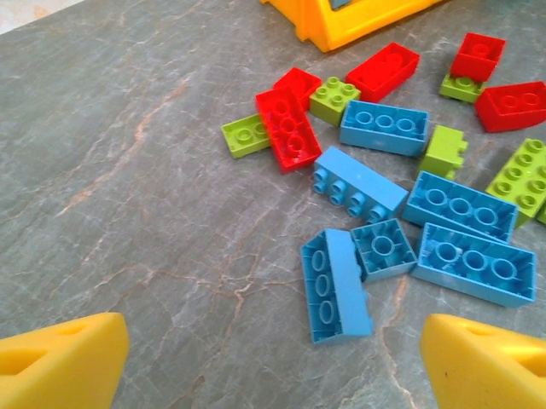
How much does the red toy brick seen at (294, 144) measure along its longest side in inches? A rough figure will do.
About 3 inches
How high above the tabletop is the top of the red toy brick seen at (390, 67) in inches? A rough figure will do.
About 1 inch
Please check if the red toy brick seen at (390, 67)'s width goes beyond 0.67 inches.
Yes
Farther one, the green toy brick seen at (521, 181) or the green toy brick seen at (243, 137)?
The green toy brick seen at (243, 137)
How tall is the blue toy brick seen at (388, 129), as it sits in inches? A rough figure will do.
About 1 inch
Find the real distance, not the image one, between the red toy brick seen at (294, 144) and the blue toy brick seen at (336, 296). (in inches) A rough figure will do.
About 5 inches
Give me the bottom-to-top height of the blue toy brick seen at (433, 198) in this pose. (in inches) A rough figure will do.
About 1 inch
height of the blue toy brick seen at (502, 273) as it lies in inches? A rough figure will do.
About 1 inch
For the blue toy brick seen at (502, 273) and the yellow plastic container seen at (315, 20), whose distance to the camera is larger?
The yellow plastic container
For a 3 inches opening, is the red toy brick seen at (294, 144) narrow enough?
Yes
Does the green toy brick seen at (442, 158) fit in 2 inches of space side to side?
Yes
